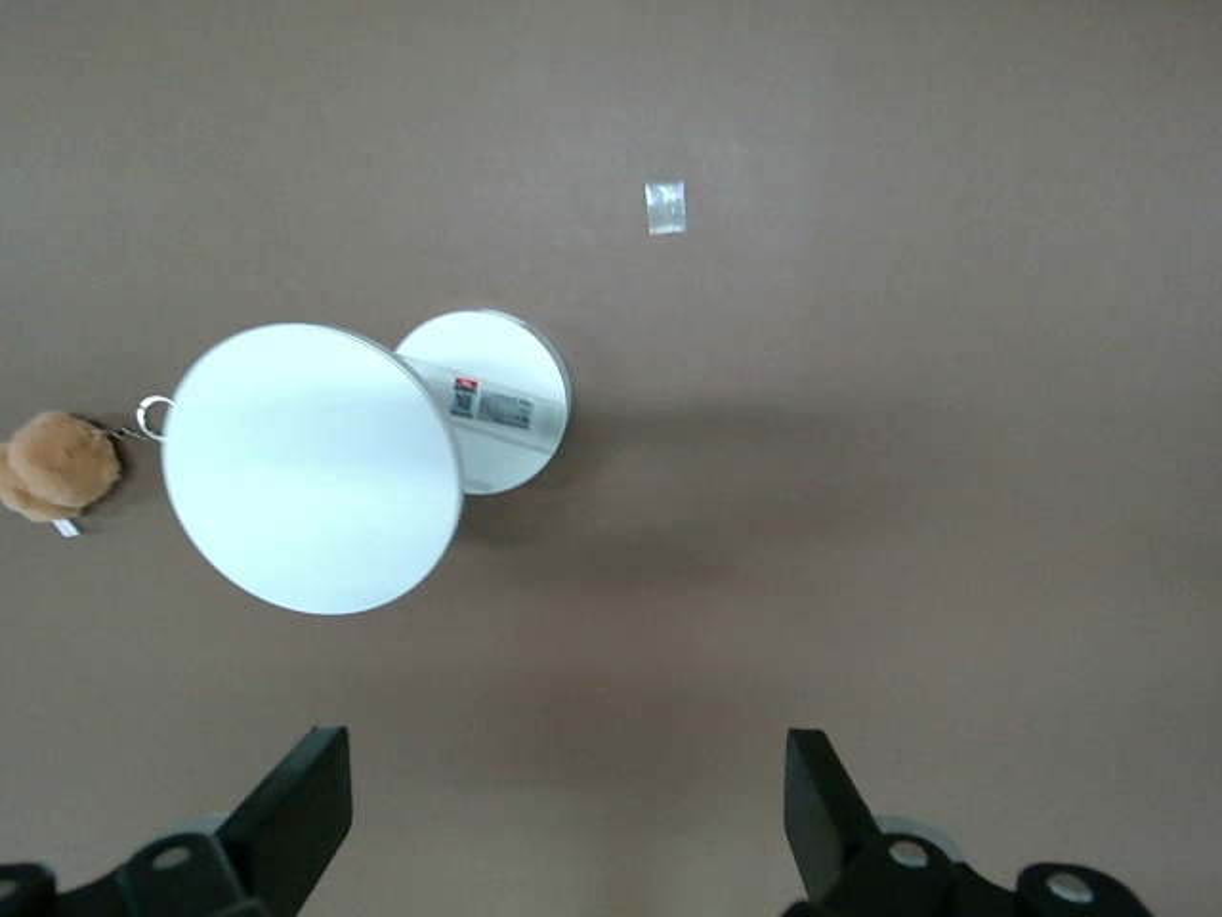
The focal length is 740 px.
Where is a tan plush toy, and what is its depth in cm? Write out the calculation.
Location: (54, 467)
Opposite edges: (22, 425), (85, 509)
Span in pixels = sqrt((85 - 22)**2 + (509 - 425)**2) = 105 px
Physical span ~ 6.5 cm
Depth = focal length * physical span / span in pixels = 740 * 6.5 / 105 = 45.8 cm
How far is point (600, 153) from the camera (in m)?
0.461
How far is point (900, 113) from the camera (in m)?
0.453
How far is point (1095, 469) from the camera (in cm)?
50.9
